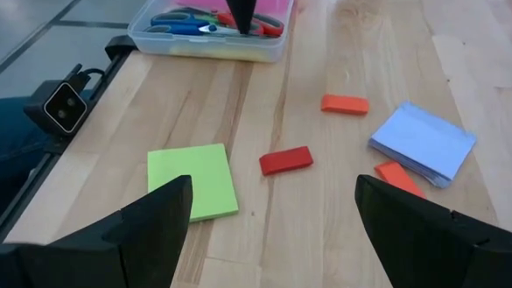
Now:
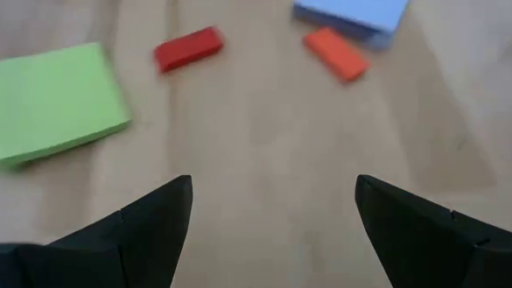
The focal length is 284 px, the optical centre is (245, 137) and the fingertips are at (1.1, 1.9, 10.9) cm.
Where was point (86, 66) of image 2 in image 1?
[214, 161]
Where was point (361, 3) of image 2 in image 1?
[427, 146]
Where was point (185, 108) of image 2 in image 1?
[278, 206]
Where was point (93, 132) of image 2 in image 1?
[215, 213]
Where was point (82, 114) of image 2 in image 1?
[209, 198]
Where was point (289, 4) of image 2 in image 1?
[366, 137]
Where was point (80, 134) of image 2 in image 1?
[206, 213]
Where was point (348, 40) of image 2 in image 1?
[414, 176]
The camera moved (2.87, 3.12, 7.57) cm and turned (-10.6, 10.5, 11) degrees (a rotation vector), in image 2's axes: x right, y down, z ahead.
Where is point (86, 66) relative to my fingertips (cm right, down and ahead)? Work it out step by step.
Same point in image 1: (214, 161)
Lens distortion: small
Corrected for the turn = (214, 161) rotated by (10.6, -10.5, -11) degrees = (160, 119)
Parallax in x = 160 - 86 = 74 px
Pixels from centre = 160 - 245 = -85 px
Depth = (focal length * move right - pixels from centre * move ahead) / parallax = (284 * 2.87 - (-85) * 7.57) / 74 = (815.08 - (-643.45)) / 74 = 1458.53 / 74 = 19.7 cm
Right of the camera ≈ -11.2 cm
Down from the camera ≈ -5.0 cm
Offset = (right, down, depth) - fingertips = (-11.2, -5.0, 19.7) - (1.1, 1.9, 10.9) = (-12.3, -6.9, 8.8) cm
Would the fingertips close on that exact spot? no
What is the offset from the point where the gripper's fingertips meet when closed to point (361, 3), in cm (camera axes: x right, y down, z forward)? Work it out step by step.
Same point in image 1: (427, 146)
Lens distortion: small
Corrected for the turn = (427, 146) rotated by (10.6, -10.5, -11) degrees = (357, 67)
Parallax in y = 67 - 3 = 64 px
Pixels from centre = 67 - 137 = -70 px
Depth = (focal length * move down - pixels from centre * move ahead) / parallax = (284 * 3.12 - (-70) * 7.57) / 64 = (886.08 - (-529.9)) / 64 = 1415.98 / 64 = 22.1 cm
Right of the camera = (x - centre x) * depth / focal length = (361 - 245) * 22.1 / 284 = 9.0 cm
Down from the camera = (y - centre y) * depth / focal length = (3 - 137) * 22.1 / 284 = -10.4 cm
Offset = (right, down, depth) - fingertips = (9.0, -10.4, 22.1) - (1.1, 1.9, 10.9) = (7.9, -12.3, 11.2) cm
Would the fingertips close on that exact spot? no
